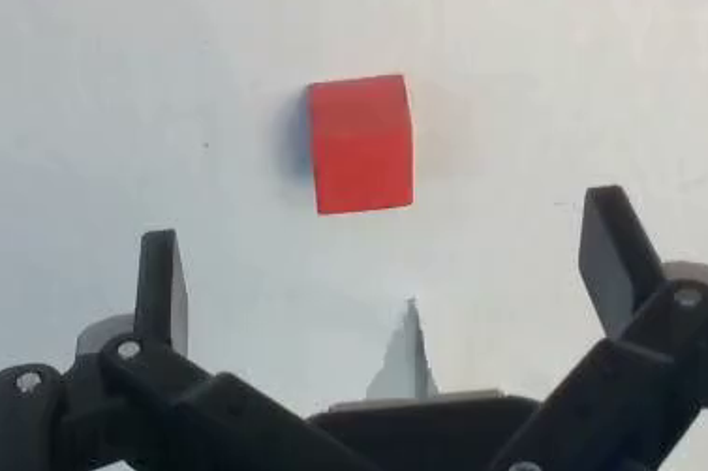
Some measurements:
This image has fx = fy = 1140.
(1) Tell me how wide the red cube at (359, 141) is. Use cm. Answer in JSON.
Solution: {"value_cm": 4.9}
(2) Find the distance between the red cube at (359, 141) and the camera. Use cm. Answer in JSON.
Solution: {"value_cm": 55.9}
